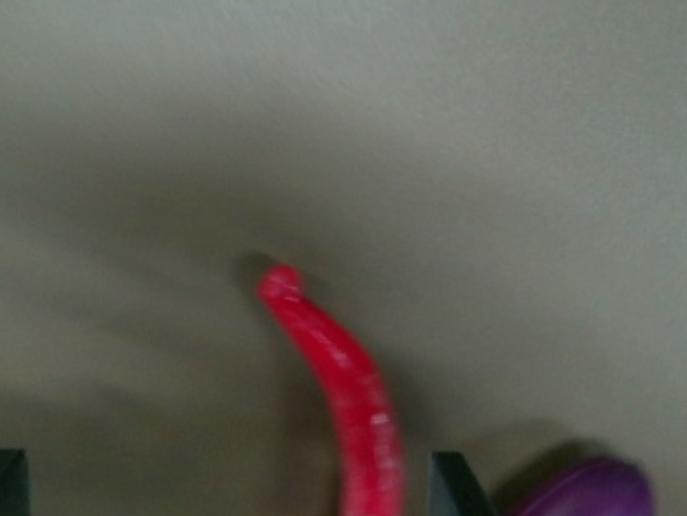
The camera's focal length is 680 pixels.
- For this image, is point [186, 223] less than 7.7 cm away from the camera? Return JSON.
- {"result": false}
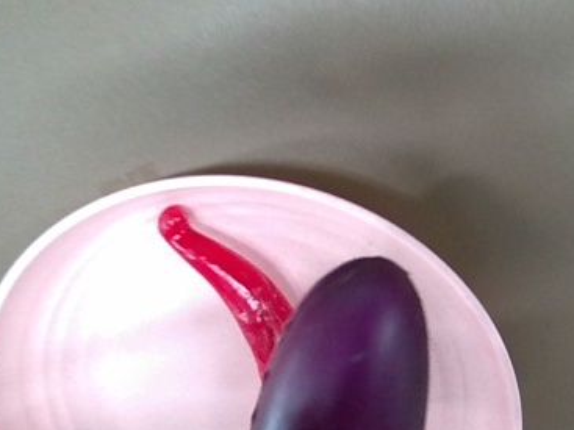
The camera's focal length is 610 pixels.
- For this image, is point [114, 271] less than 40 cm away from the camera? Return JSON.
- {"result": true}
